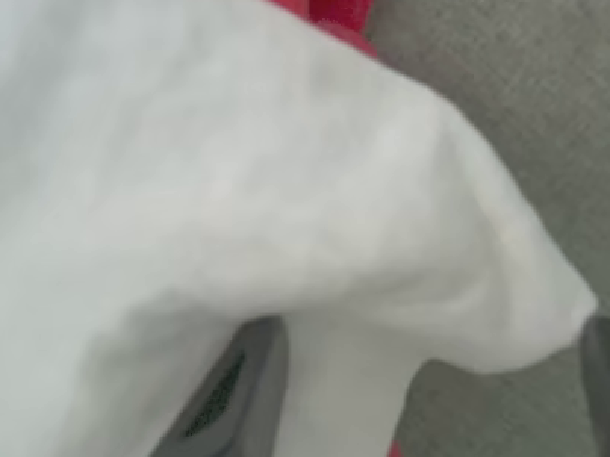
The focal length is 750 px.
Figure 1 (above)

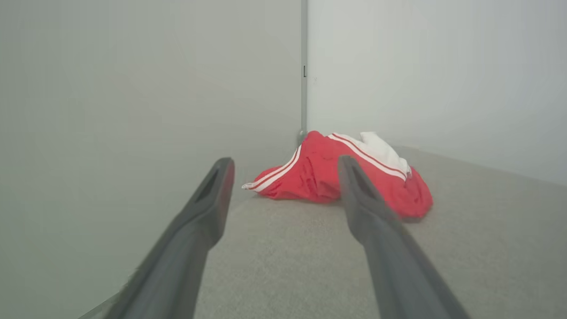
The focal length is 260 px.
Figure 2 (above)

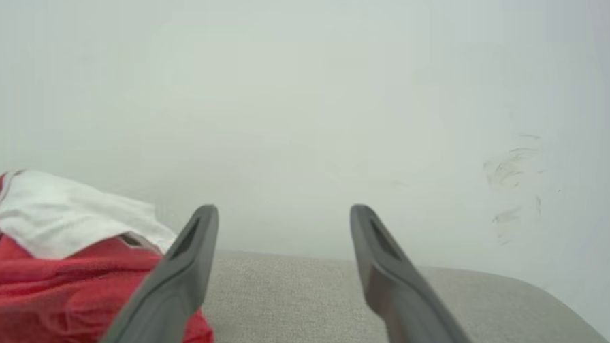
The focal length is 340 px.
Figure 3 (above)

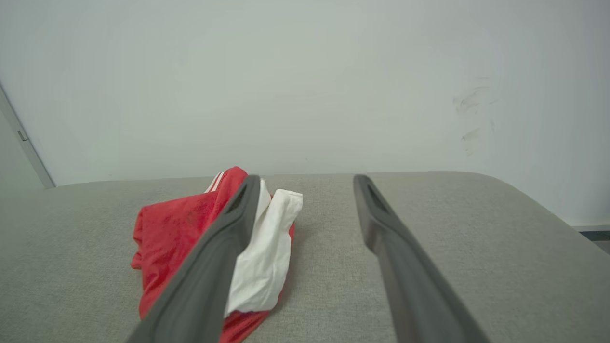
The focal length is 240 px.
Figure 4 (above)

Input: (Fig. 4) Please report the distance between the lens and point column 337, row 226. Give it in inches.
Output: 13.1 inches.
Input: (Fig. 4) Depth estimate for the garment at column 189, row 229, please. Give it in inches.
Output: 9.6 inches.
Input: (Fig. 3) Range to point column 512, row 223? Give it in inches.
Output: 24.8 inches.
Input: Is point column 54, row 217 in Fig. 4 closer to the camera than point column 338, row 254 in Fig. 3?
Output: Yes.
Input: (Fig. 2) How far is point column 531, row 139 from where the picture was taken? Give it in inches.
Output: 21.8 inches.
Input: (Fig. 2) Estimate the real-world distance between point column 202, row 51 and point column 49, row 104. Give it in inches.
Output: 11.4 inches.
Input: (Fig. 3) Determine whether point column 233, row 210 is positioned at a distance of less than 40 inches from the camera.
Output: Yes.
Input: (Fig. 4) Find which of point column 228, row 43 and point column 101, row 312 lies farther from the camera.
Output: Point column 228, row 43.
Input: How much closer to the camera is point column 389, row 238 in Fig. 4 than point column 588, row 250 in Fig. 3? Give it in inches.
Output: 22.5 inches.
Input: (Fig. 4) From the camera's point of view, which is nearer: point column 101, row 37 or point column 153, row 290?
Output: Point column 153, row 290.
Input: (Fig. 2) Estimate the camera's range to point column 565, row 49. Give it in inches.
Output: 18.1 inches.
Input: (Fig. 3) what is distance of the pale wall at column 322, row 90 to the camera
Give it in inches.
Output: 22.6 inches.
